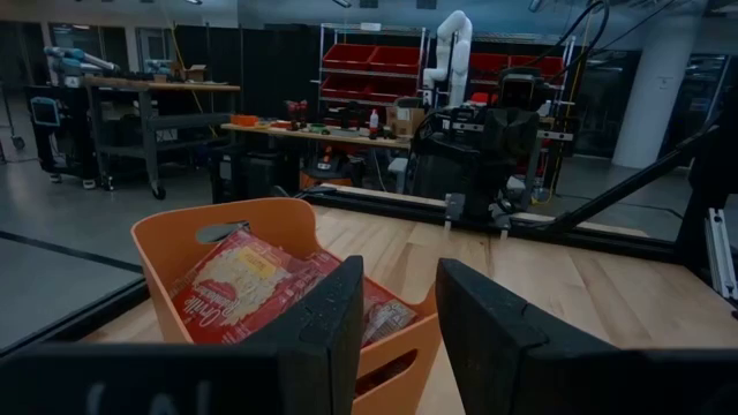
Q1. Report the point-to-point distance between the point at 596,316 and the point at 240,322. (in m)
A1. 0.45 m

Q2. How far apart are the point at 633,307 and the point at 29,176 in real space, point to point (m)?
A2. 5.00 m

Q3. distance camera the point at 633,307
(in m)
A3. 0.51 m

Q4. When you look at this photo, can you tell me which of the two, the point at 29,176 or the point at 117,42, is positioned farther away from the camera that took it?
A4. The point at 117,42

